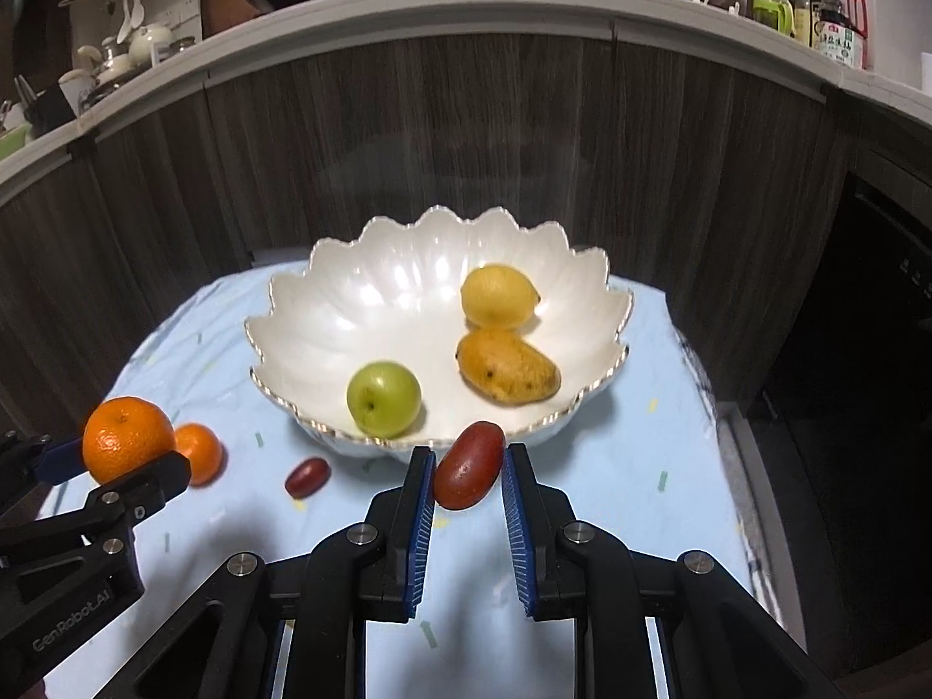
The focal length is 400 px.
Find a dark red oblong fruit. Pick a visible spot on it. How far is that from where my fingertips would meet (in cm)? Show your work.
Where the fingertips would meet: pixel (470, 462), depth: about 12.9 cm
Dark red oblong fruit: pixel (470, 473), depth: about 11.3 cm
Ahead = object depth - fingertip depth = 11.3 - 12.9 = -1.6 cm
Right of the fingertips: about 0.0 cm
Down from the fingertips: about -0.1 cm
Straight-line distance = sqrt(ahead^2 + right^2 + down^2) = sqrt((-1.6)^2 + 0.0^2 + (-0.1)^2) = 1.6 cm
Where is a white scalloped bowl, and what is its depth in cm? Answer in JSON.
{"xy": [254, 373], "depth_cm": 22.3}
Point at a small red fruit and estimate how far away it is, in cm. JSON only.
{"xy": [308, 477], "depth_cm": 23.3}
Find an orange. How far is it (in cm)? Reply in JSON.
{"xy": [128, 438], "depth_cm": 11.4}
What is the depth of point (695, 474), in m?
0.221
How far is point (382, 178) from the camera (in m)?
0.526
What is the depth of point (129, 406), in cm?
12.5
